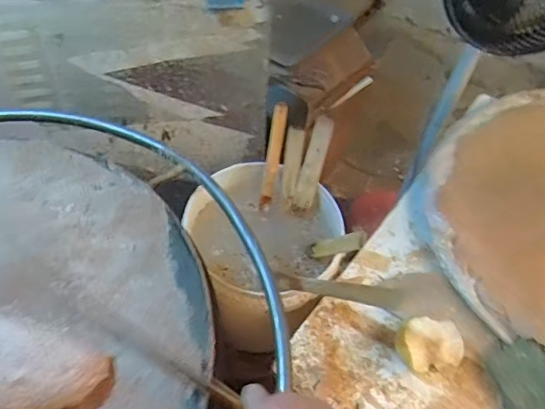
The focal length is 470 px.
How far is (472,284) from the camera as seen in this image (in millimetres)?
765

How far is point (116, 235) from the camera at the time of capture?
0.597 metres

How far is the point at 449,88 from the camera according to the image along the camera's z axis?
1.181m

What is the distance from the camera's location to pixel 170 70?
0.911 m

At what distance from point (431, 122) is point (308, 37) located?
473 millimetres

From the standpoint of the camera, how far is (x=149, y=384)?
0.492 meters

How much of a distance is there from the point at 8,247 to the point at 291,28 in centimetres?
116.7

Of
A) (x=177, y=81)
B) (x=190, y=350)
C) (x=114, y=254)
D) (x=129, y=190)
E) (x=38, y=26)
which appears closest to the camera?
(x=190, y=350)

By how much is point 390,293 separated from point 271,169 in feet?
1.239

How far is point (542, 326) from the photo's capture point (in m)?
0.711

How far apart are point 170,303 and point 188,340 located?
51 millimetres

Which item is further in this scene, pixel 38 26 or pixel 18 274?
pixel 38 26

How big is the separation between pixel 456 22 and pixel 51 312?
850 millimetres

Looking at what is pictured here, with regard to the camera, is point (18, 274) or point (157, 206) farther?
point (157, 206)

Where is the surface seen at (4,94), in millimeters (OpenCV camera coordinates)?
(-506, -208, 862)

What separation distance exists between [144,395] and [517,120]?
0.926m

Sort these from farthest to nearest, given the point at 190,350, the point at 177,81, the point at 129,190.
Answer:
1. the point at 177,81
2. the point at 129,190
3. the point at 190,350

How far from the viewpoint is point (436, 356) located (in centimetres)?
68.3

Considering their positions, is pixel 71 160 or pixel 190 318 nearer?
pixel 190 318

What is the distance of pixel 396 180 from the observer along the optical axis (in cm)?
180.0

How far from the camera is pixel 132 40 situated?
85.5 centimetres

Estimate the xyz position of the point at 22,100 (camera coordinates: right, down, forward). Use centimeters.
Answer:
(-48.2, -20.0, 88.2)

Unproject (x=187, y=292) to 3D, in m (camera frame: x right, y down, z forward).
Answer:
(-0.102, 0.105, 0.557)
